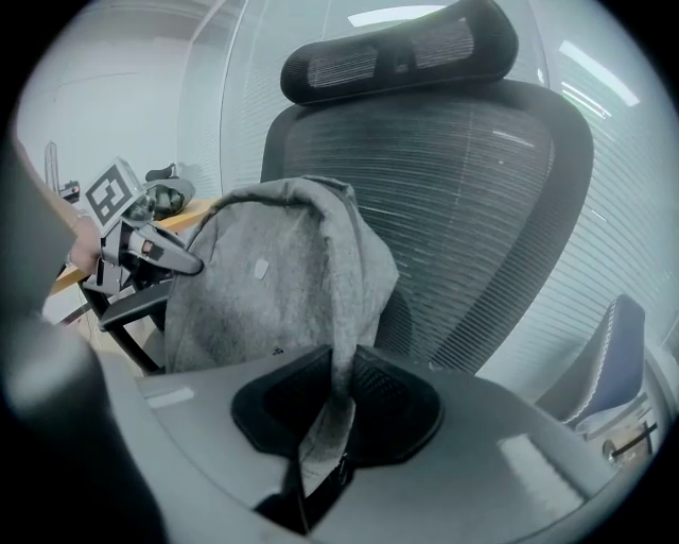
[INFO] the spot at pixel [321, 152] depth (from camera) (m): 0.268
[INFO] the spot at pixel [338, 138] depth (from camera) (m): 0.243
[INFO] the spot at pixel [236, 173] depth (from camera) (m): 0.551
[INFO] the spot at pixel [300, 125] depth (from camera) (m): 0.261
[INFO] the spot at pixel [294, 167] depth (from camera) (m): 0.304
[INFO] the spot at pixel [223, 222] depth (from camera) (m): 0.214
